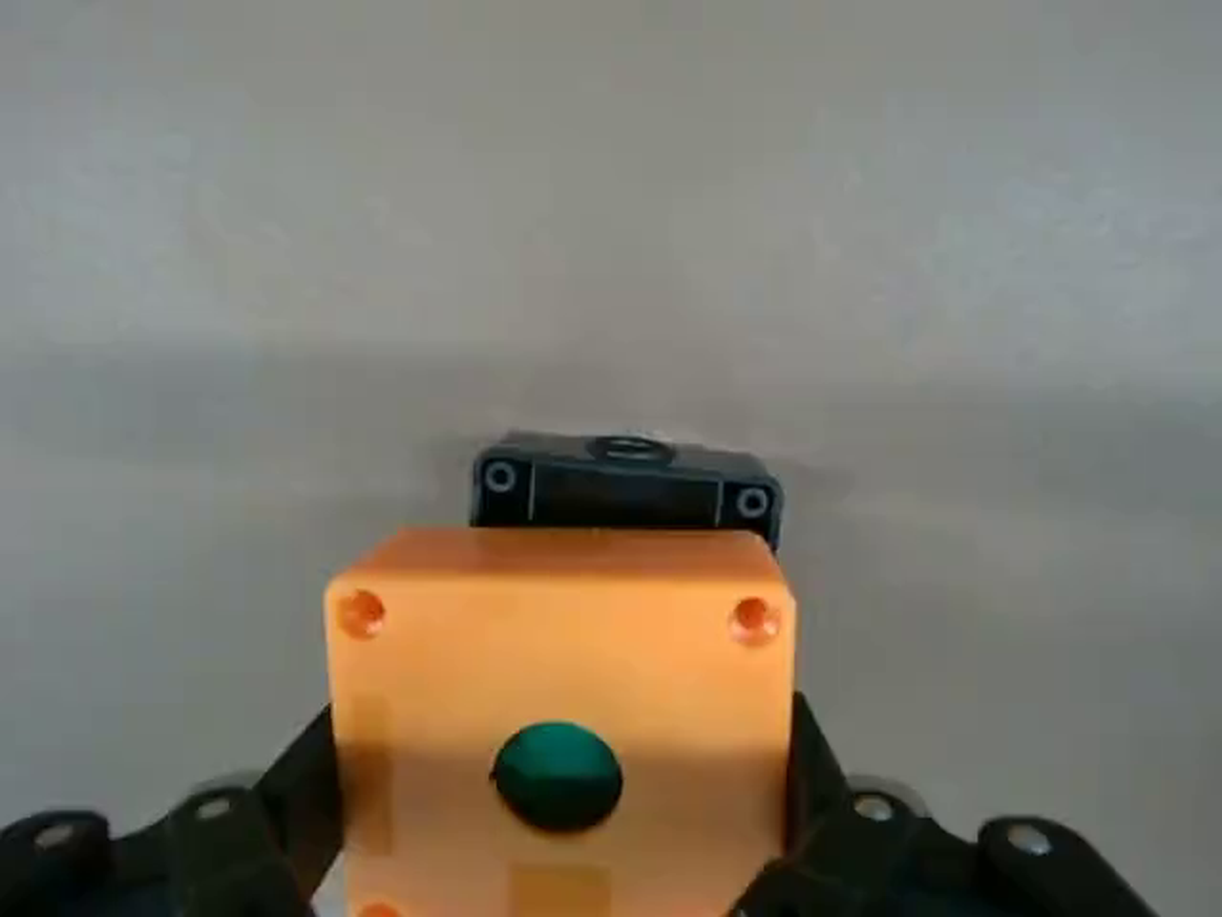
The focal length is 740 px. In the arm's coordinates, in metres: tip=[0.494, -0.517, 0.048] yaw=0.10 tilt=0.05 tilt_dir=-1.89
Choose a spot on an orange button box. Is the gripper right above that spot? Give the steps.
Orange button box: pixel (562, 736)
Where the gripper would land: (575, 709)
Error right in the picture: about 0.001 m
Error up in the picture: about 0.013 m, after correcting for the viewing angle (in raw pixels, the point is below the landing spot)
Picture right, in the arm's axes = (cos(yaw), sin(yaw)) = (cos(0.10), sin(0.10)) = (0.995, 0.100)
Picture up, in the arm's axes = (-sin(yaw), cos(yaw)) = (-0.100, 0.995)
Move = error right * picture right + error up * picture up = 0.001 * (0.995, 0.100) + 0.013 * (-0.100, 0.995) = (0.000, 0.013) m
Goal = tip + move = (0.494, -0.517) + (0.000, 0.013) = (0.494, -0.504) m
Length of the move = sqrt(0.000^2 + 0.013^2) = 0.013 m
Lined up (within 0.02 m)? 0.013 < 0.02, so yes
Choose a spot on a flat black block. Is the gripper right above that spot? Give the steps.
Flat black block: pixel (623, 486)
Where the gripper would land: (575, 709)
Error right in the picture: about 0.010 m
Error up in the picture: about 0.044 m
Picture right, in the arm's axes = (cos(yaw), sin(yaw)) = (cos(0.10), sin(0.10)) = (0.995, 0.100)
Picture up, in the arm's axes = (-sin(yaw), cos(yaw)) = (-0.100, 0.995)
Move = error right * picture right + error up * picture up = 0.010 * (0.995, 0.100) + 0.044 * (-0.100, 0.995) = (0.006, 0.045) m
Goal = tip + move = (0.494, -0.517) + (0.006, 0.045) = (0.500, -0.472) m
Length of the move = sqrt(0.006^2 + 0.045^2) = 0.045 m
Lined up (within 0.02 m)? 0.045 >= 0.02, so no
